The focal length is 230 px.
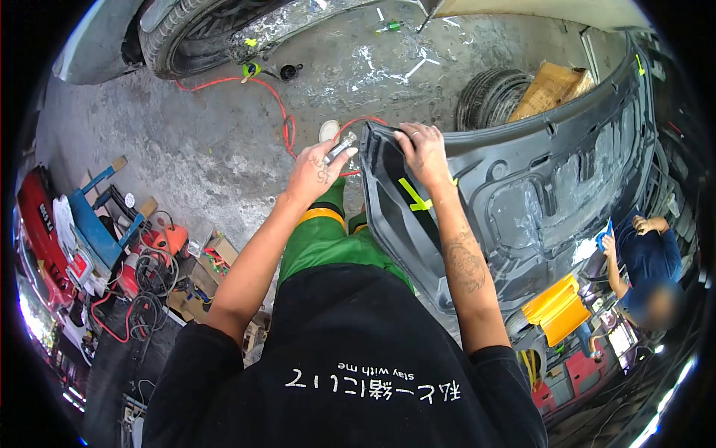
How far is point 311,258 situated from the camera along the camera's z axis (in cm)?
49.8

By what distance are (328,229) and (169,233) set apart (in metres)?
1.62

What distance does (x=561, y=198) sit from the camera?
0.61 meters

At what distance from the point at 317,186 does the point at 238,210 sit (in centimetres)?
127.2

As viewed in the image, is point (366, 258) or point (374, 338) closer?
point (374, 338)

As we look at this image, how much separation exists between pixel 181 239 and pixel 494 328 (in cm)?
198.0

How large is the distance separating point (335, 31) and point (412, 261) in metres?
1.12

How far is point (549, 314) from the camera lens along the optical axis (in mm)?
1148

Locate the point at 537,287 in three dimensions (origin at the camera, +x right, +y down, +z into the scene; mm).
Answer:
(809, 277, 825)

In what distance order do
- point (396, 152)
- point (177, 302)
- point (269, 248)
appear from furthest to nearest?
point (177, 302)
point (396, 152)
point (269, 248)

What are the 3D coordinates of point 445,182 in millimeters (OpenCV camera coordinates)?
(148, -86, 400)

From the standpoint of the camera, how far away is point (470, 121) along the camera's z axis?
959 millimetres

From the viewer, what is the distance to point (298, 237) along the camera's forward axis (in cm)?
54.7

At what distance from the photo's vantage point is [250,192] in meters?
1.32

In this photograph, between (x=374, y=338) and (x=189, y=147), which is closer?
(x=374, y=338)

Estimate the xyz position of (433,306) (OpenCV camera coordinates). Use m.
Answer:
(0.231, 0.265, 0.730)

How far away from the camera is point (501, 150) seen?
460mm

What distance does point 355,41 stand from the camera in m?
0.84

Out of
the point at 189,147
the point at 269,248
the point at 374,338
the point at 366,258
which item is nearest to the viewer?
the point at 374,338

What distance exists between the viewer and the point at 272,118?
1.06 m

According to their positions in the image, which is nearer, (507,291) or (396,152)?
(396,152)

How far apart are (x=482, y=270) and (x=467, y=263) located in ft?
0.09

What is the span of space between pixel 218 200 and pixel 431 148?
148.1 centimetres
